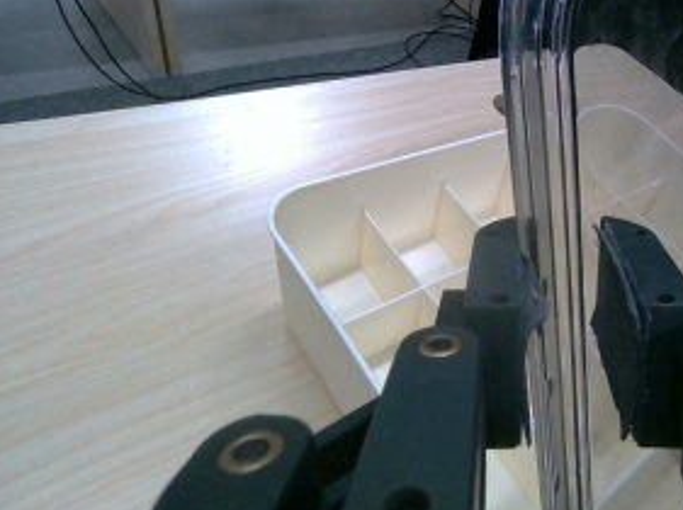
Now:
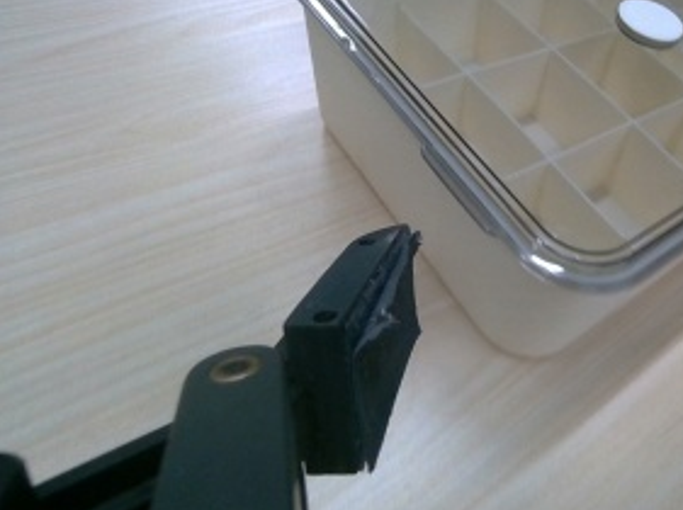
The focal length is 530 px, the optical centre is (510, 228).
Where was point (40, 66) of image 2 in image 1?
[7, 266]
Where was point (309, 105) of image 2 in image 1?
[272, 299]
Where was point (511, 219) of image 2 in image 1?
hidden
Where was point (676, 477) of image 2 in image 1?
out of view
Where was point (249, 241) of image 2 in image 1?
hidden
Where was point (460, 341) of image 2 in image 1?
out of view
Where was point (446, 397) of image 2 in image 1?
out of view
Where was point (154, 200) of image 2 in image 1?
[109, 417]
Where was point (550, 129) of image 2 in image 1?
hidden
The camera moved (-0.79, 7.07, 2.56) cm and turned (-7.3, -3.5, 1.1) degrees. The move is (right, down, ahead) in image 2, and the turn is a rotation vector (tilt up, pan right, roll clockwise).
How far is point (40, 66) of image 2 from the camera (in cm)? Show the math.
In image 1: (7, 266)
Lens distortion: small
Without the rotation = (7, 266) rotated by (7.3, 3.5, -1.1) degrees = (66, 207)
Disparity in y = 207 - 66 = 141 px
Pixels from centre = 207 - 228 = -21 px
Depth = (focal length × move down - pixels from centre × move ahead) / disparity = (530 × 7.07 - (-21) × 2.56) / 141 = (3747.1 - (-53.76)) / 141 = 3800.86 / 141 = 27.0 cm
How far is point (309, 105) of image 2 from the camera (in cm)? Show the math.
In image 1: (272, 299)
Lens distortion: small
Without the rotation = (272, 299) rotated by (7.3, 3.5, -1.1) degrees = (313, 234)
Disparity in y = 234 - 105 = 129 px
Pixels from centre = 234 - 228 = 6 px
Depth = (focal length × move down - pixels from centre × move ahead) / disparity = (530 × 7.07 - 6 × 2.56) / 129 = (3747.1 - 15.36) / 129 = 3731.74 / 129 = 28.9 cm
